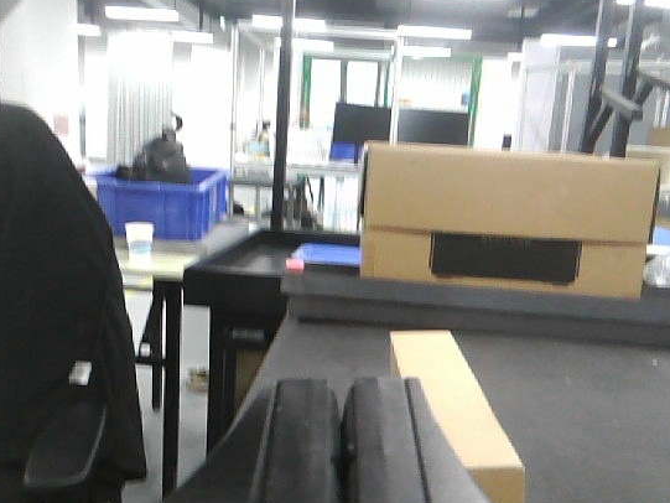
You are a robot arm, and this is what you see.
Camera distance of point (447, 302)?
Somewhere near 1019mm.
Check whether the distance from the camera to point (196, 202) exceeds 3000mm.
nope
Point to any package.
(455, 423)
